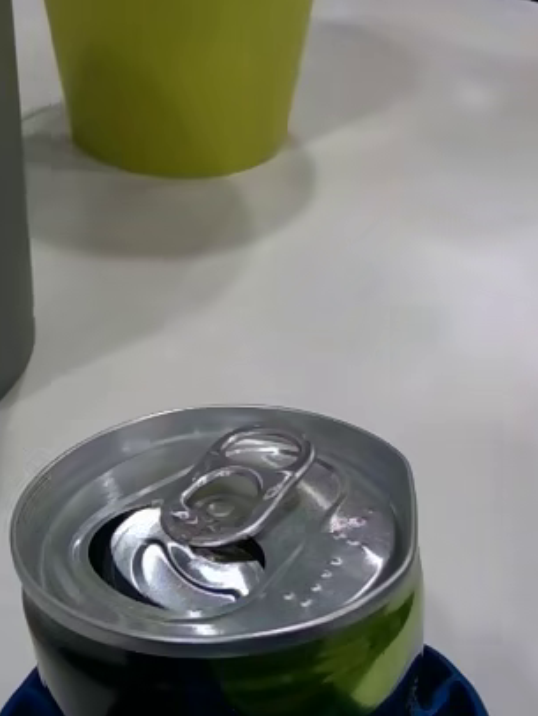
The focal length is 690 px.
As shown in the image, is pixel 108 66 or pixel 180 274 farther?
pixel 108 66

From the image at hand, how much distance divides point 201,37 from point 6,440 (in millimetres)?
254

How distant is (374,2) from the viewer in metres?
0.771

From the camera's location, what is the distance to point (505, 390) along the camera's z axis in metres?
0.346

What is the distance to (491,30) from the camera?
73.7 centimetres

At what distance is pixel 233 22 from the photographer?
40.5 cm

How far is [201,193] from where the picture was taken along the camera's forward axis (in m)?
0.457

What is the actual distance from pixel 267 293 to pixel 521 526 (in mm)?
180

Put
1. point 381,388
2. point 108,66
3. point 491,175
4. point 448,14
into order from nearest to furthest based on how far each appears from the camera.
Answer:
point 381,388, point 108,66, point 491,175, point 448,14

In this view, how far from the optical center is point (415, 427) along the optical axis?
1.054ft

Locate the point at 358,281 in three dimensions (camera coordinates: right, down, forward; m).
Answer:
(0.051, -0.043, 0.402)

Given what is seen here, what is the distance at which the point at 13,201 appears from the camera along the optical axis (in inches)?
10.87

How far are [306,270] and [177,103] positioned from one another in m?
0.131

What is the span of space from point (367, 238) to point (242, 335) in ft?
0.406

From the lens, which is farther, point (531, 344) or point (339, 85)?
point (339, 85)

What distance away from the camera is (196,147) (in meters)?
0.454

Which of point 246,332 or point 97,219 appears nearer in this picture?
point 246,332

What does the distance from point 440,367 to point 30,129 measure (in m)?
0.338

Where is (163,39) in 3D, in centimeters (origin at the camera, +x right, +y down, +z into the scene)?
(-6.0, -17.8, 40.4)

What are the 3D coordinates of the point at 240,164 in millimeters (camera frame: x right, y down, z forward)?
(-19, -129, 479)

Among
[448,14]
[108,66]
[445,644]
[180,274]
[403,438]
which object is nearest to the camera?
[445,644]

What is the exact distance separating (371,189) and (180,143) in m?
0.130

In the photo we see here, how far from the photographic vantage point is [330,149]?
1.698 feet
